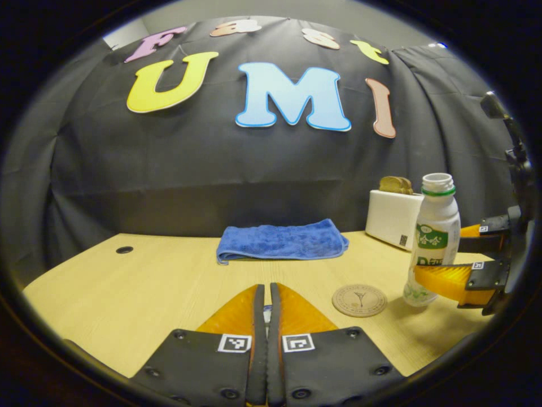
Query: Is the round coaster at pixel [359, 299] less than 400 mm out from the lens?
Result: Yep.
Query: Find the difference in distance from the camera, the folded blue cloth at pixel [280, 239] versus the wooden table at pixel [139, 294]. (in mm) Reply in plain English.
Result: by 251 mm
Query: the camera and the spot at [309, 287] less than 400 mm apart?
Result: Yep.
